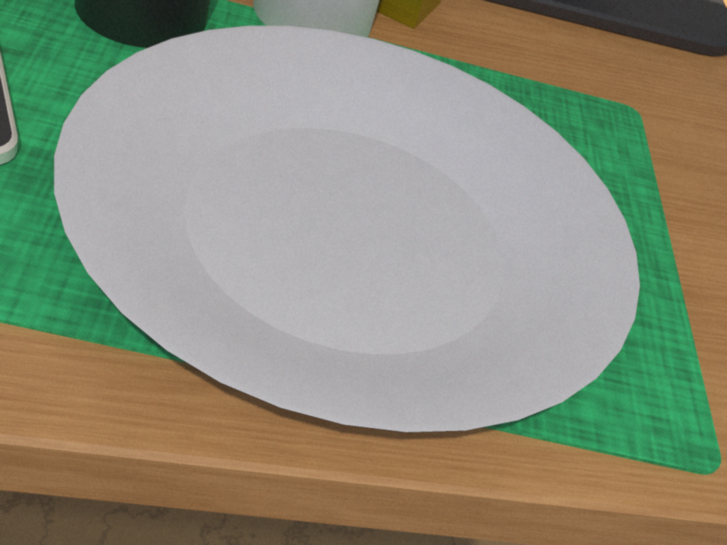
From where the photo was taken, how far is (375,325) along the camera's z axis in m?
0.354

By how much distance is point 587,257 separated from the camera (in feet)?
1.281

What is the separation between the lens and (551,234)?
0.404m

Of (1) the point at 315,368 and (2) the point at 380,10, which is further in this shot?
(2) the point at 380,10

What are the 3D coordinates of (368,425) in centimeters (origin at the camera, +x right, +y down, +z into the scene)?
(0.2, 4.5, 29.6)

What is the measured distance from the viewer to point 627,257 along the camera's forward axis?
0.386 metres

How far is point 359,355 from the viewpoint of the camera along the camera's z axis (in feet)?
1.120

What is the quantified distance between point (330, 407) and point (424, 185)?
0.146 metres

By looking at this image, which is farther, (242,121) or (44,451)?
(242,121)

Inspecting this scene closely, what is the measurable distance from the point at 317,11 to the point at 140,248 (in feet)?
0.588

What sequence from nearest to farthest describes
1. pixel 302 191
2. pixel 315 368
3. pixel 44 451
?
1. pixel 44 451
2. pixel 315 368
3. pixel 302 191

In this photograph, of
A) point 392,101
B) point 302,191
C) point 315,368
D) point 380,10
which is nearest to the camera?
point 315,368

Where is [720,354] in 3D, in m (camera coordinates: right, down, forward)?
(0.141, 0.032, 0.398)

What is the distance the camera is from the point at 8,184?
365 millimetres

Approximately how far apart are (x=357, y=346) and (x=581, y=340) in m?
0.079

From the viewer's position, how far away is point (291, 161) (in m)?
0.408

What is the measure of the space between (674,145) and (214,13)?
0.770 feet

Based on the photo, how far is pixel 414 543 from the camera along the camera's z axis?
108.7cm

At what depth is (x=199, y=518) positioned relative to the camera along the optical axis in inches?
41.11

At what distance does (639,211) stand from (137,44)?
0.235m

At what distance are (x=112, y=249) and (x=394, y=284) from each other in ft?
0.339

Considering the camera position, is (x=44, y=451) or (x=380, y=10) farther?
(x=380, y=10)

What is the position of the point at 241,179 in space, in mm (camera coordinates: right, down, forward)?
(-48, -36, 393)
